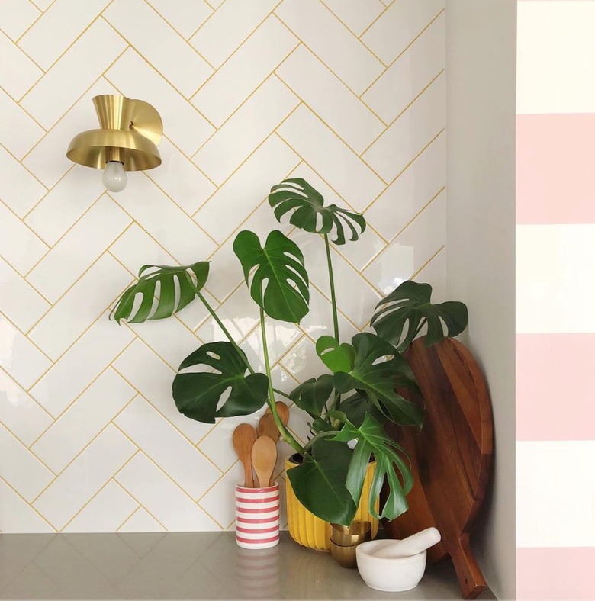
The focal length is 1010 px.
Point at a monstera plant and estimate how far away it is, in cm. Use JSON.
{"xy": [345, 364], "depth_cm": 167.0}
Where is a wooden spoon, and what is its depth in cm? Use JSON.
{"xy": [245, 449], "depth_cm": 186.3}
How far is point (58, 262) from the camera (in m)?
1.920
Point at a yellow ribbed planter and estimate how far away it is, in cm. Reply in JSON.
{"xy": [316, 525], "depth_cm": 177.2}
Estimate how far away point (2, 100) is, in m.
1.925
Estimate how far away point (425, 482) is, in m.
1.725
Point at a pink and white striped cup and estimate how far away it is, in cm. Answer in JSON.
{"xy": [257, 516], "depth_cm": 181.2}
